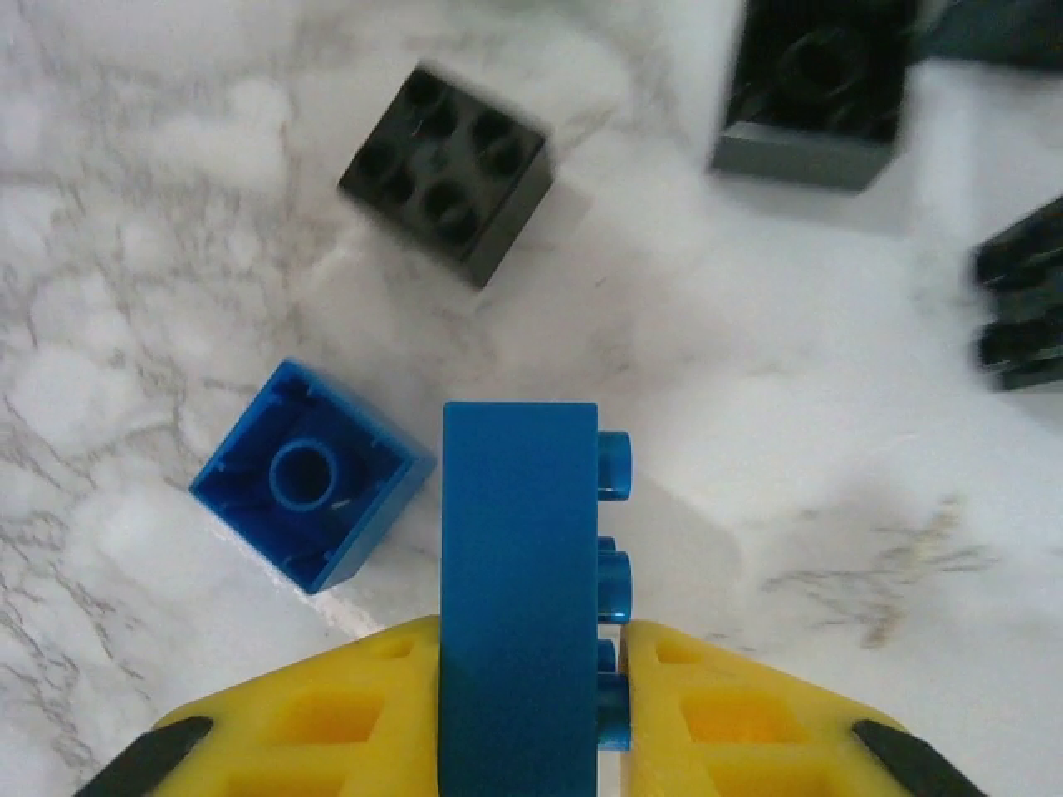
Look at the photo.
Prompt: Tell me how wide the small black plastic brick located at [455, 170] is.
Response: ~3.4 cm

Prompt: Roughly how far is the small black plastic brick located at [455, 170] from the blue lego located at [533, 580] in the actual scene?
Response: ~8.3 cm

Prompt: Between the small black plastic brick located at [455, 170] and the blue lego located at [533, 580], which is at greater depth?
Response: the small black plastic brick

